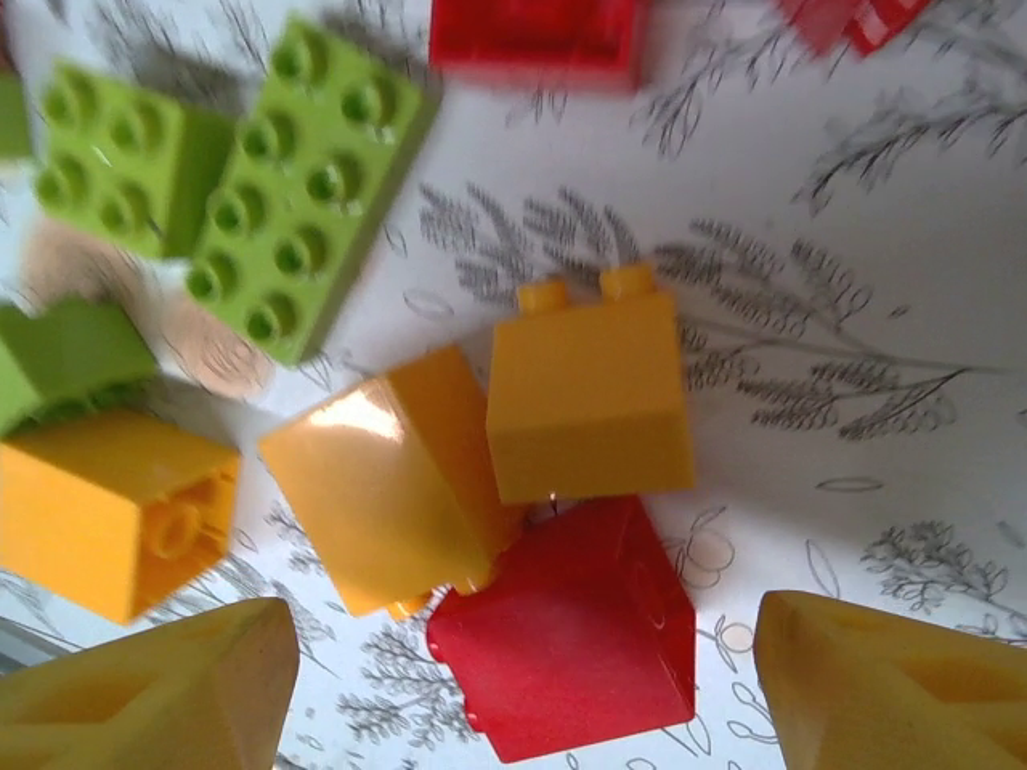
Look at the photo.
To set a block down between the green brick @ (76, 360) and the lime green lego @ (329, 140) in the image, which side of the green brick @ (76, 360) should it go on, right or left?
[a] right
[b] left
[a]
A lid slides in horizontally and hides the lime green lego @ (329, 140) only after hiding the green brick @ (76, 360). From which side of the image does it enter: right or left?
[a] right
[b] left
[b]
